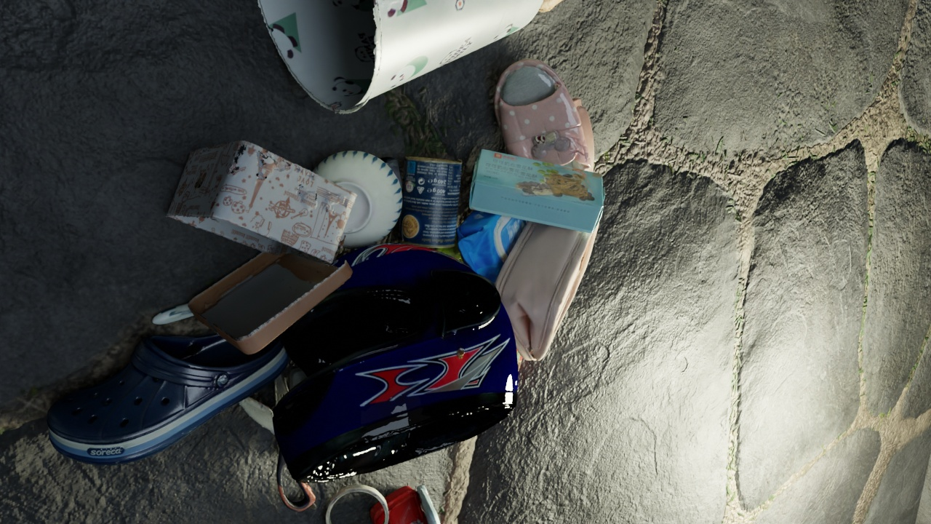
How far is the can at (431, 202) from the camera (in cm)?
85.9
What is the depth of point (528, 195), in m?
0.86
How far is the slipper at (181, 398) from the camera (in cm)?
71.2
